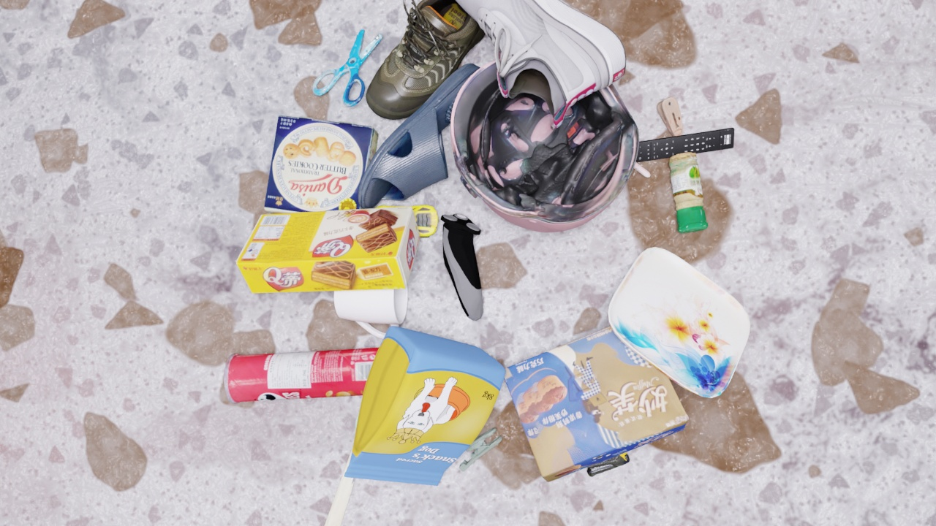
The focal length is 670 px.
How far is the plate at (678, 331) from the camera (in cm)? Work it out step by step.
Opposite edges: (622, 279), (738, 364)
Physical size parallel to the image plane: about 19.5 cm
Size in pixels = sqrt((738 - 622)^2 + (364 - 279)^2) = 144 px
Distance = focal length * physical size / size in pixels = 670 * 19.5 / 144 = 90.7 cm
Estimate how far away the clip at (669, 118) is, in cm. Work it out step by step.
Opposite edges: (664, 99), (679, 135)
Physical size parallel to the image plane: about 5.8 cm
Size in pixels = sqrt((679 - 664)^2 + (135 - 99)^2) = 39 px
Distance = focal length * physical size / size in pixels = 670 * 5.8 / 39 = 99.6 cm
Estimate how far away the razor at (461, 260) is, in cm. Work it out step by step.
Opposite edges: (461, 214), (468, 317)
Physical size parallel to the image plane: about 14.8 cm
Size in pixels = sqrt((468 - 461)^2 + (317 - 214)^2) = 103 px
Distance = focal length * physical size / size in pixels = 670 * 14.8 / 103 = 96.3 cm
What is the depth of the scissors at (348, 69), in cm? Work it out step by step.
Opposite edges: (364, 32), (342, 100)
Physical size parallel to the image plane: about 10.6 cm
Size in pixels = sqrt((364 - 342)^2 + (100 - 32)^2) = 71 px
Distance = focal length * physical size / size in pixels = 670 * 10.6 / 71 = 100.0 cm
